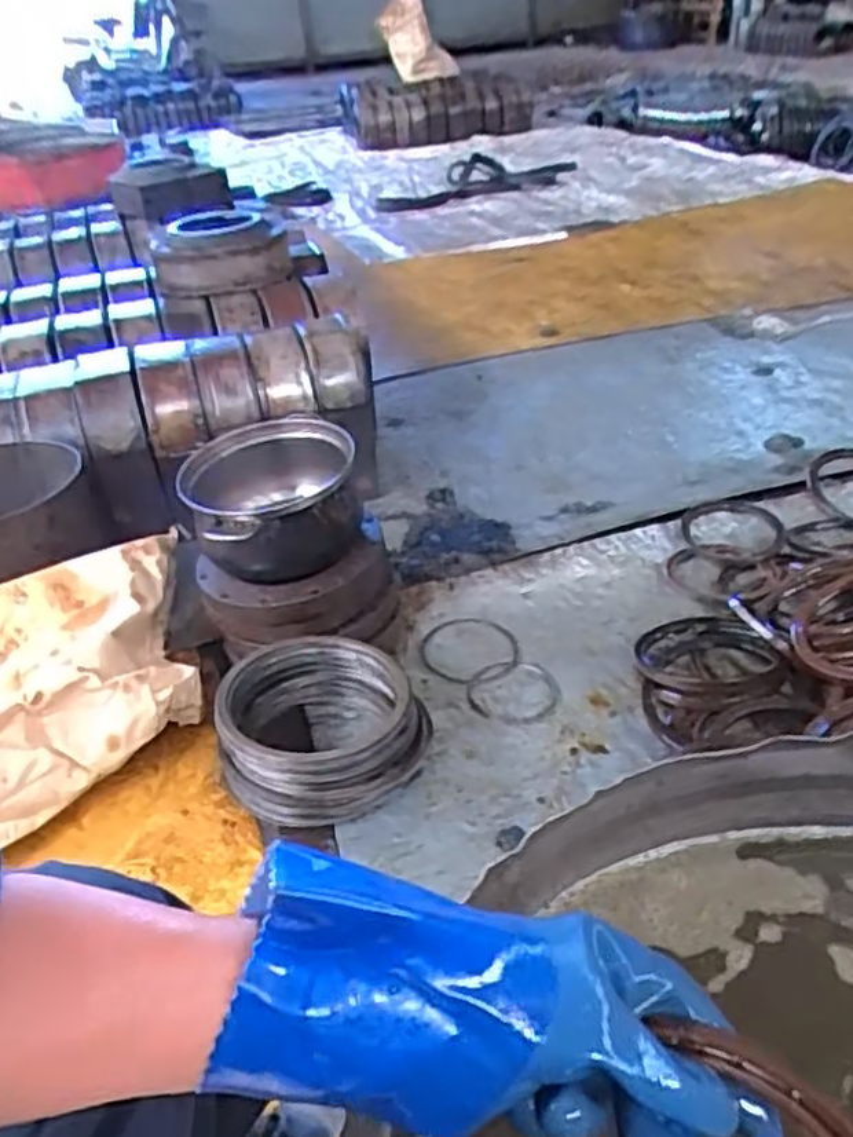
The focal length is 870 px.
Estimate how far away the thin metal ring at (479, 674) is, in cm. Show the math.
Edge pixels: (417, 650), (521, 650)
True size ≈ 13.8 cm
Size in the image = 521 − 417 = 104 px
Depth = focal length × true size ÷ size in the image = 870 × 13.8 ÷ 104 = 115.4 cm
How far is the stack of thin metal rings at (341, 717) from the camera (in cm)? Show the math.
Edge pixels: (214, 728), (432, 728)
True size ≈ 24.6 cm
Size in the image = 432 − 214 = 218 px
Depth = focal length × true size ÷ size in the image = 870 × 24.6 ÷ 218 = 98.2 cm
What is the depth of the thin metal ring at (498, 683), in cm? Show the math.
Edge pixels: (465, 692), (561, 692)
True size ≈ 12.1 cm
Size in the image = 561 − 465 = 96 px
Depth = focal length × true size ÷ size in the image = 870 × 12.1 ÷ 96 = 109.7 cm
